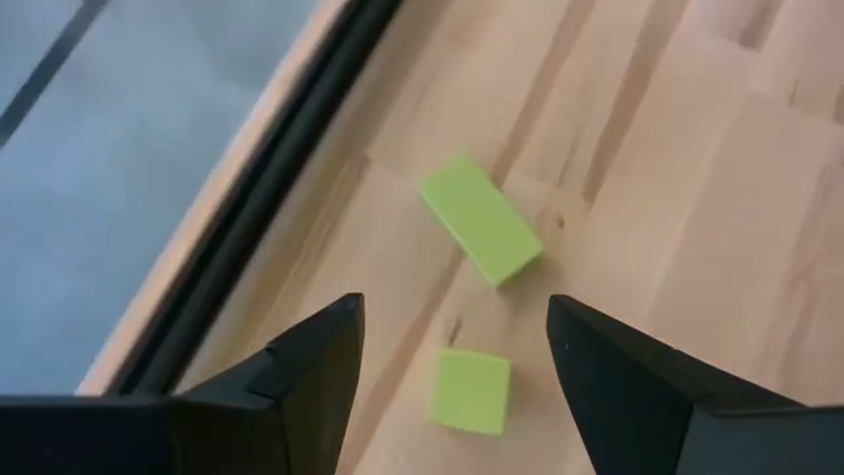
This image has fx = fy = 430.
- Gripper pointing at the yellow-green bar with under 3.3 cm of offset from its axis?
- Yes.
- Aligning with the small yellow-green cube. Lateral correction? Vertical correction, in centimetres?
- 1 cm to the right and 6 cm down.
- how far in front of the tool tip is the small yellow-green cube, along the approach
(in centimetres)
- 4 cm.
